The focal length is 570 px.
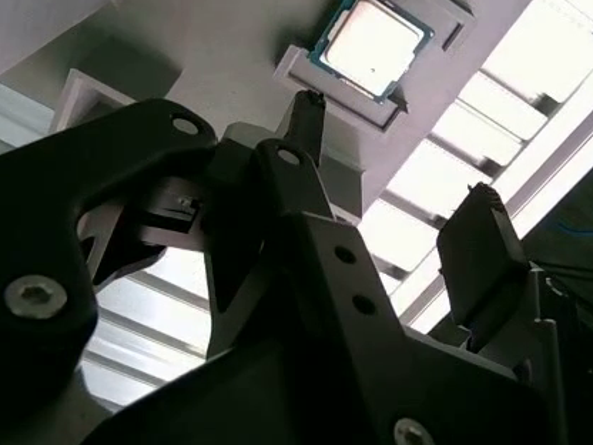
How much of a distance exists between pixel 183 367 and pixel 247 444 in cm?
32.1

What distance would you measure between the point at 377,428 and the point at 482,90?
21.7 centimetres

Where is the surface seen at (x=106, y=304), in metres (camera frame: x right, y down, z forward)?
(-0.111, 0.048, 0.344)

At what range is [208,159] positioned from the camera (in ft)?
0.361

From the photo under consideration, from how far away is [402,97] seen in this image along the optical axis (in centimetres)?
24.5

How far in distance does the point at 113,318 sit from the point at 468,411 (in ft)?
1.008

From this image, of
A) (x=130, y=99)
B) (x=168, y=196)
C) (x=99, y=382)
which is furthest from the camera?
(x=99, y=382)

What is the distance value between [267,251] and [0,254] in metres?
0.040

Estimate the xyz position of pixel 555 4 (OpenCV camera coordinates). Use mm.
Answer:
(108, -91, 223)

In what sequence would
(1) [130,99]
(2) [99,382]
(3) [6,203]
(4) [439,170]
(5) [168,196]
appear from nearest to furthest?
(3) [6,203]
(5) [168,196]
(1) [130,99]
(4) [439,170]
(2) [99,382]

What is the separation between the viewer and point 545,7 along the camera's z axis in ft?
0.736

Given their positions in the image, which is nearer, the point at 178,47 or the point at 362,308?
the point at 362,308

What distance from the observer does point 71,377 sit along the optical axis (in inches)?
2.77

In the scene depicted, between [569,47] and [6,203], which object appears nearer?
[6,203]

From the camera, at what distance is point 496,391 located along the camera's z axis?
0.274 feet

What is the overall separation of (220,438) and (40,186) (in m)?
0.045

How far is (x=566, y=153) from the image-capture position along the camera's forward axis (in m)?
0.262

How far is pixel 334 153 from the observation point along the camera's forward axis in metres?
0.265

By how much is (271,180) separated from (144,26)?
0.536 feet

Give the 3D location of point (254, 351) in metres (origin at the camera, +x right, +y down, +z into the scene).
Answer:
(-0.005, 0.017, 0.077)

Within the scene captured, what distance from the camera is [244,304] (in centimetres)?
9.9

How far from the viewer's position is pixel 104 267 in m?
0.102
